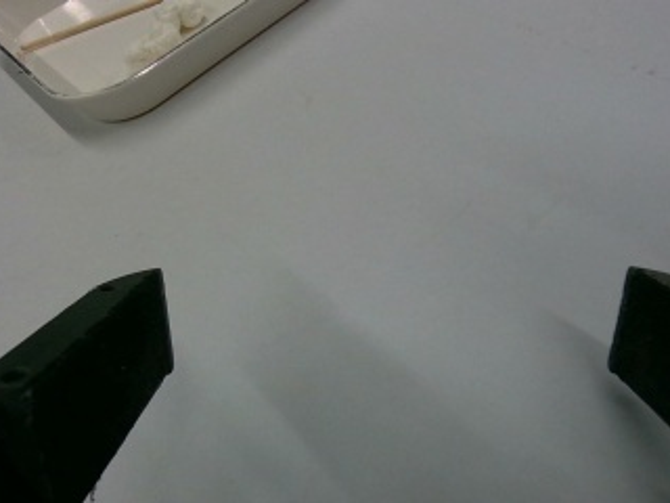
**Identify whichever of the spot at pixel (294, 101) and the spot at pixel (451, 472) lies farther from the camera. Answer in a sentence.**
The spot at pixel (294, 101) is farther.

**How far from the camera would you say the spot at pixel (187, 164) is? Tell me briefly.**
16.7 centimeters, roughly.

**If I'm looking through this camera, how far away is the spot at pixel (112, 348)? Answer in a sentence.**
The spot at pixel (112, 348) sits about 7.3 centimeters away.

